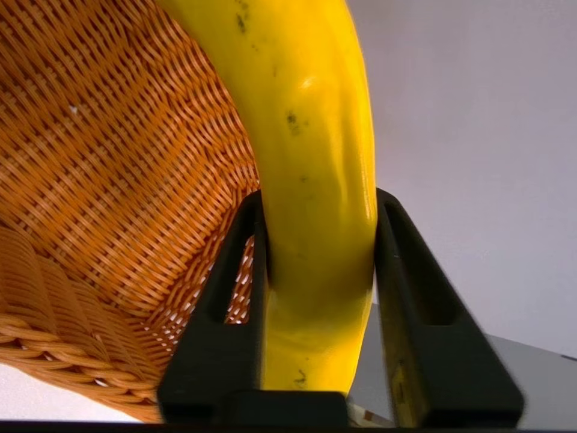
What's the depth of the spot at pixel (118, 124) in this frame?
22.8 centimetres

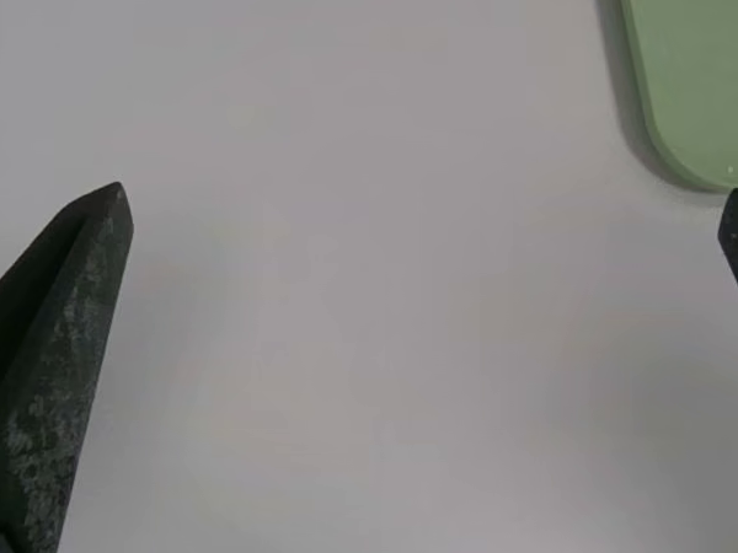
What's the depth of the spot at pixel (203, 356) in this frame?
29.2 centimetres

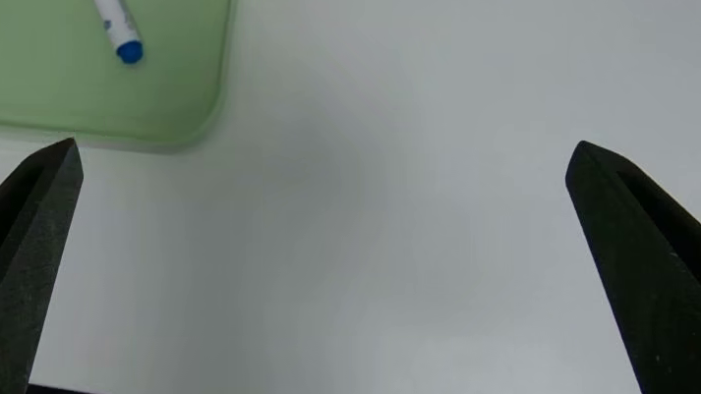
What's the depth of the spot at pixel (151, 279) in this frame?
35.0 centimetres

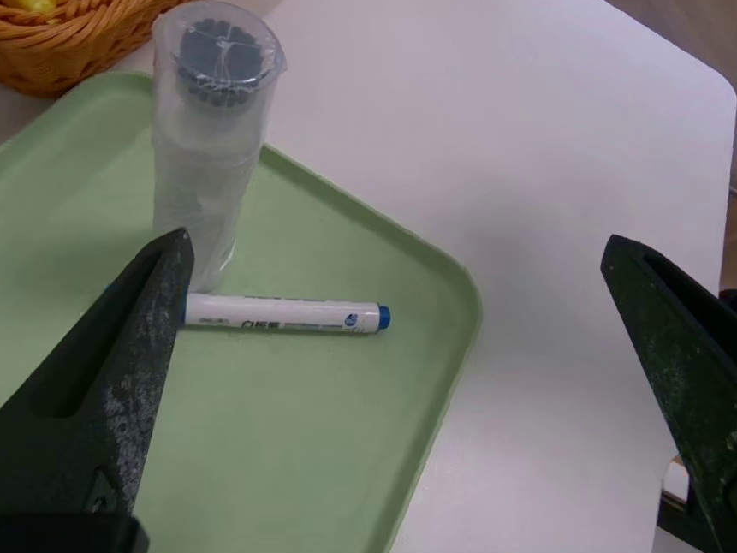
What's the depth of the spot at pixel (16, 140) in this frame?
27.8 centimetres

